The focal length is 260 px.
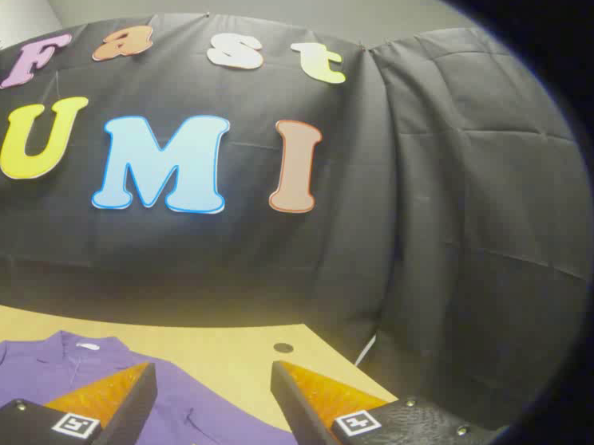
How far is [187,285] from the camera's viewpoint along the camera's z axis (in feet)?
2.000

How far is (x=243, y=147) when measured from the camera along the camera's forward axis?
2.194ft

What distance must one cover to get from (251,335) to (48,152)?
836mm

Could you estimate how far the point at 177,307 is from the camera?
1.961 ft

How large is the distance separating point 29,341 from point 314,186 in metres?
0.882

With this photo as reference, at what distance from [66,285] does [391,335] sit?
3.289 feet

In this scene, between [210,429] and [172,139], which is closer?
[210,429]

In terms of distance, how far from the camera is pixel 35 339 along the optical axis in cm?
28.2

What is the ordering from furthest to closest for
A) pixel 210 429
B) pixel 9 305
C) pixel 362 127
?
pixel 362 127 > pixel 9 305 > pixel 210 429

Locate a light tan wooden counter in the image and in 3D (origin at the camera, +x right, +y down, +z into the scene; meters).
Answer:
(223, 353), at (-0.153, 0.349, 0.510)

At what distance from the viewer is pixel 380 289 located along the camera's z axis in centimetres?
82.6

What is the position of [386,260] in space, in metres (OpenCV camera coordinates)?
(0.310, 0.134, 0.835)

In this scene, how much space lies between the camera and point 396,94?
3.015ft

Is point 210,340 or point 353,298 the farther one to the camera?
point 353,298

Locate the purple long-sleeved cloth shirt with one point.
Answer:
(152,417)

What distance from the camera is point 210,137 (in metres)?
0.617

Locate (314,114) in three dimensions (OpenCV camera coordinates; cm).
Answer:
(8.0, -39.8, 78.0)

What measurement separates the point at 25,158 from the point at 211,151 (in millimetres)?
564

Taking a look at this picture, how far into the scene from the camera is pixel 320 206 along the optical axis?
77.4 centimetres
